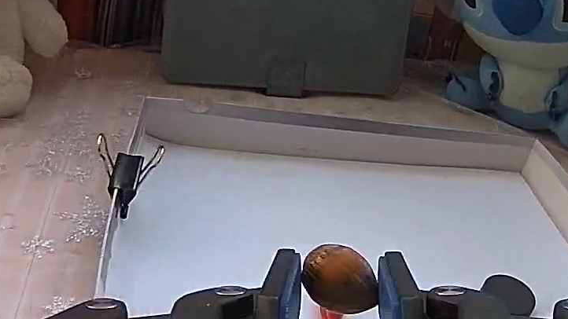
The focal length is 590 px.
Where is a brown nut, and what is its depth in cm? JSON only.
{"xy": [338, 277], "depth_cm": 15.0}
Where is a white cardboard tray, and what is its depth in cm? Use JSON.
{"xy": [206, 209], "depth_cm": 33.6}
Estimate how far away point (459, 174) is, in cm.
43.7
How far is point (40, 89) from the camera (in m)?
0.413
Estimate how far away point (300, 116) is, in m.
0.404
